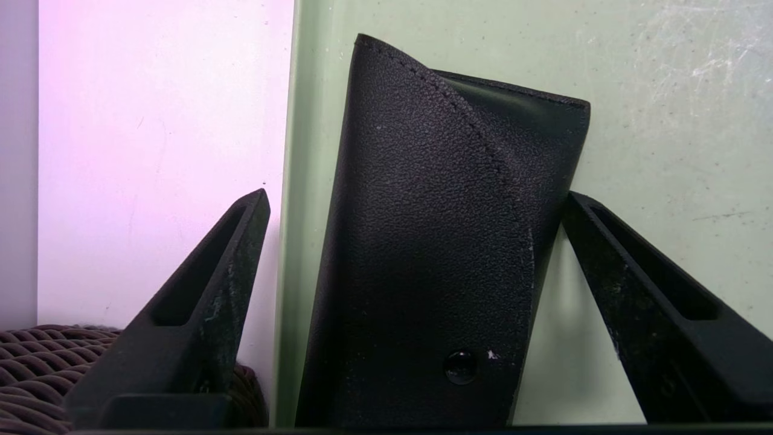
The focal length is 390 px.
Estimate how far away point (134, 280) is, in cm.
19.8
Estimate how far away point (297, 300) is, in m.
0.16
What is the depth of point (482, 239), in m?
0.10
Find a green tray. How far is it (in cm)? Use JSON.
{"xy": [667, 62], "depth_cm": 11.6}
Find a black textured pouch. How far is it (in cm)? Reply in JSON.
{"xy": [462, 144], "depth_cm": 10.2}
